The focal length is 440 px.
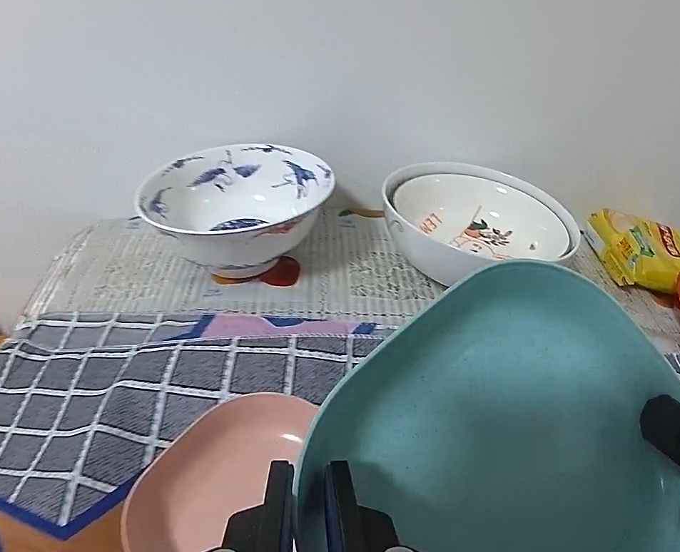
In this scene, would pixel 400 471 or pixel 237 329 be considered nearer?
pixel 400 471

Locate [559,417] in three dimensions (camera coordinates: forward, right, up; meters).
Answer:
(0.141, 0.082, -0.048)

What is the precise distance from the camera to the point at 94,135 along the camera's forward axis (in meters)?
0.44

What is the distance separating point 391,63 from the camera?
422 millimetres

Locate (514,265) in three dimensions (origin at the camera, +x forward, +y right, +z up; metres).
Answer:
(0.145, 0.061, 0.005)

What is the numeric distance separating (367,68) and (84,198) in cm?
36.4

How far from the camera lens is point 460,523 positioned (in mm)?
120

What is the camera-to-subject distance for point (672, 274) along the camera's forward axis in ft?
1.34

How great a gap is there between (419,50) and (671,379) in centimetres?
39.5

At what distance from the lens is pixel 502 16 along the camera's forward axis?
15.22 inches

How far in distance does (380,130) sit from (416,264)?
171 millimetres

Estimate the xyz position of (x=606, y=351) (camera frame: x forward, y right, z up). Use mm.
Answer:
(144, 102, -24)

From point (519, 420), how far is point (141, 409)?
0.23 m

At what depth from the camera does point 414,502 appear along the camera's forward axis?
122 millimetres

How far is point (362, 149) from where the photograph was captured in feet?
1.56

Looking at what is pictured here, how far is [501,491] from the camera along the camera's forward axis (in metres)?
0.13

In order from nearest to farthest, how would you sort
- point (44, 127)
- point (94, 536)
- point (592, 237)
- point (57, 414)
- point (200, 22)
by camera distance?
1. point (94, 536)
2. point (57, 414)
3. point (200, 22)
4. point (44, 127)
5. point (592, 237)

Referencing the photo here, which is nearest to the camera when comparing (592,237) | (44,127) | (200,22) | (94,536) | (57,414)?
(94,536)

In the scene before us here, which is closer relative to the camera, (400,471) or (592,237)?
(400,471)

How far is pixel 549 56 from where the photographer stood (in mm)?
409

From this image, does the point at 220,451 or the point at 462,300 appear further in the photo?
the point at 220,451

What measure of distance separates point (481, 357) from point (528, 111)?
16.17 inches

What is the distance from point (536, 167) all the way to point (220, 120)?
367 millimetres
